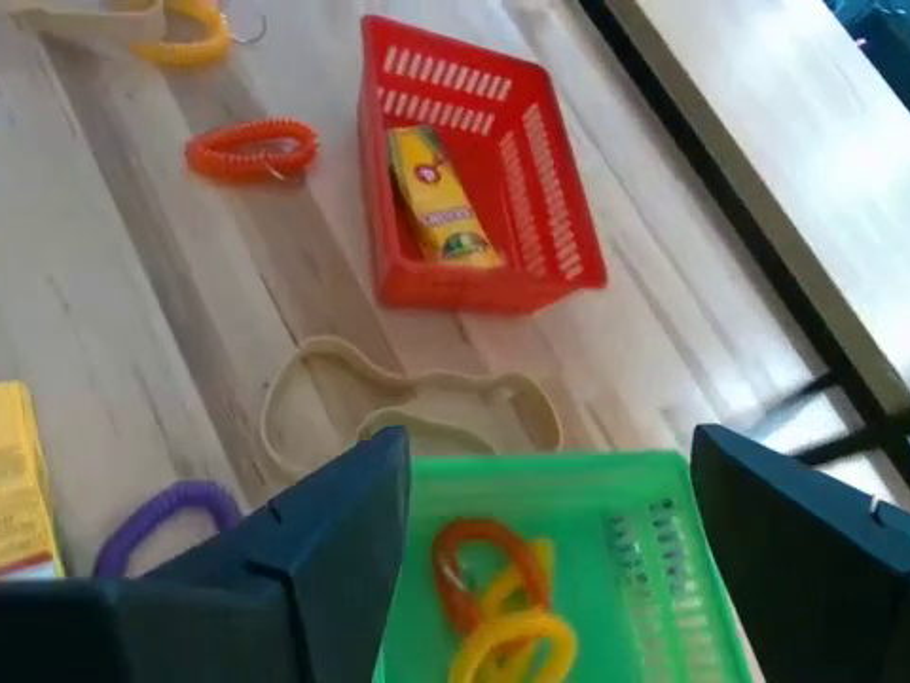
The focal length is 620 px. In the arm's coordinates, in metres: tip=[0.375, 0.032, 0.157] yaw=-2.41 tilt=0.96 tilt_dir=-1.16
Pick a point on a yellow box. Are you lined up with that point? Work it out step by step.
Yellow box: pixel (436, 200)
Spot straight below the gripper: (354, 586)
Gap right in the image: about 0.015 m
Gap up in the image: about 0.190 m
Image right, in the arm's axes = (cos(yaw), sin(yaw)) = (cos(-2.41), sin(-2.41)) = (-0.744, -0.668)
Image up, in the arm's axes = (-sin(yaw), cos(yaw)) = (0.668, -0.744)
Move = gap right * image right + gap up * image up = 0.015 * (-0.744, -0.668) + 0.190 * (0.668, -0.744) = (0.116, -0.151) m
Goal = tip + move = (0.375, 0.032) + (0.116, -0.151) = (0.491, -0.119) m
Length of the move = sqrt(0.116^2 + (-0.151)^2) = 0.190 m
Lined up (within 0.02 m)? 0.190 >= 0.02, so no
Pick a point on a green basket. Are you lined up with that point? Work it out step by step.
Green basket: pixel (647, 551)
Spot straight below the gripper: (354, 586)
Gap right in the image: about 0.130 m
Gap up in the image: about 0.023 m
Image right, in the arm's axes = (cos(yaw), sin(yaw)) = (cos(-2.41), sin(-2.41)) = (-0.744, -0.668)
Image up, in the arm's axes = (-sin(yaw), cos(yaw)) = (0.668, -0.744)
Move = gap right * image right + gap up * image up = 0.130 * (-0.744, -0.668) + 0.023 * (0.668, -0.744) = (-0.081, -0.104) m
Goal = tip + move = (0.375, 0.032) + (-0.081, -0.104) = (0.294, -0.072) m
Length of the move = sqrt((-0.081)^2 + (-0.104)^2) = 0.132 m
Lined up (within 0.02 m)? 0.132 >= 0.02, so no
